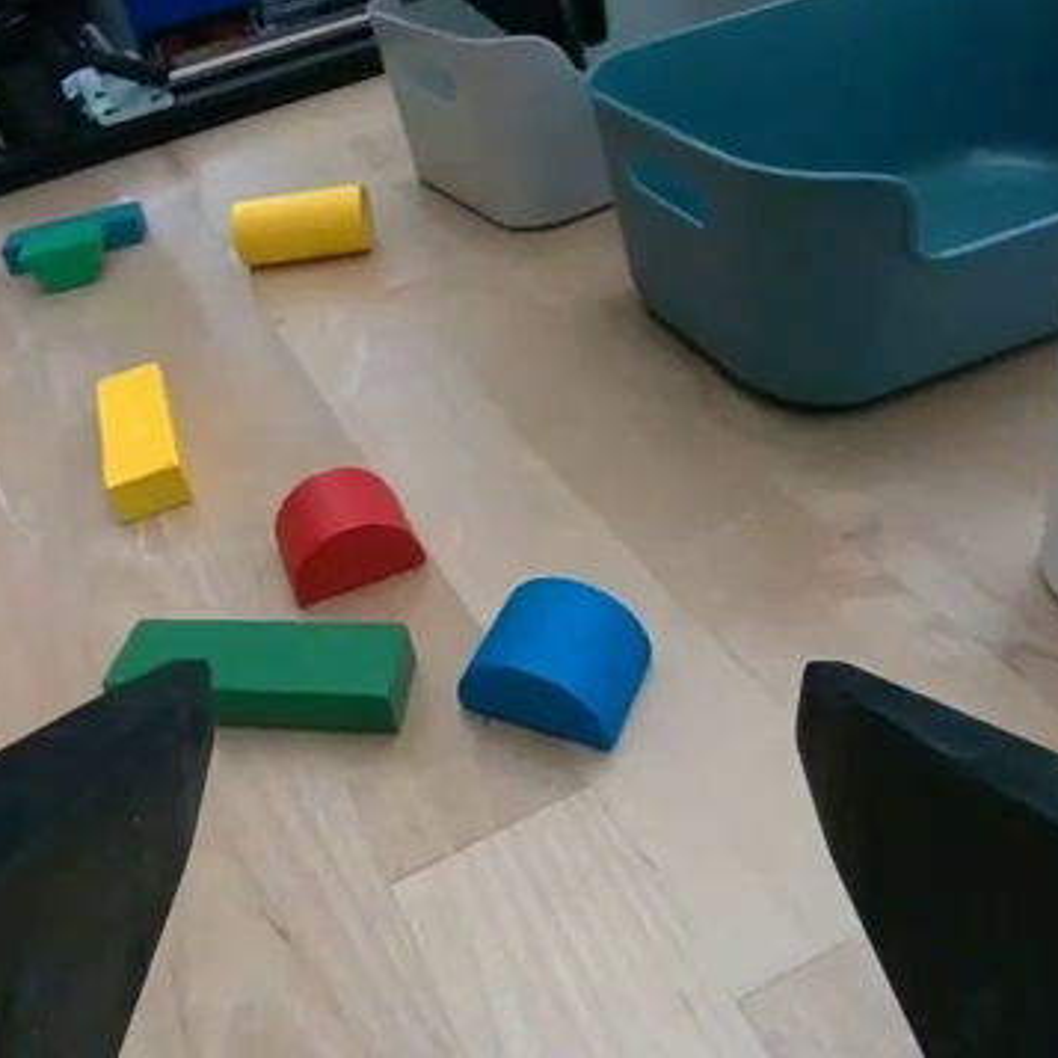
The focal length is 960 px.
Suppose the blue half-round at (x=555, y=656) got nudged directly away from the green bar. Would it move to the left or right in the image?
Right
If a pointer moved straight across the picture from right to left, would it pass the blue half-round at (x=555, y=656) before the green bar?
Yes
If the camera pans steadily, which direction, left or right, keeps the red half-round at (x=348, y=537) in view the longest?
Left
